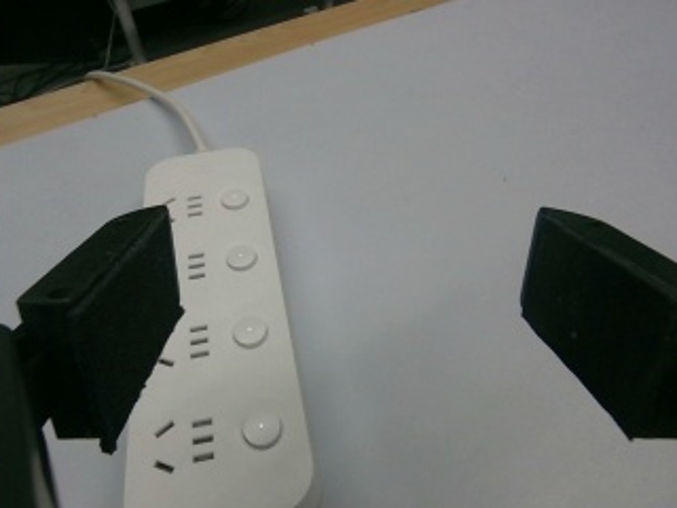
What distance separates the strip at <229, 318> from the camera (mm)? 200
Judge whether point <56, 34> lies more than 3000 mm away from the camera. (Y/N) N
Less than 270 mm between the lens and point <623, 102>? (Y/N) N
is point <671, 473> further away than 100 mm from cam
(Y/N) Y
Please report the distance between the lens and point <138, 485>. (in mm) 157
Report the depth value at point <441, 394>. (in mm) 213
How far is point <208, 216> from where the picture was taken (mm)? 241
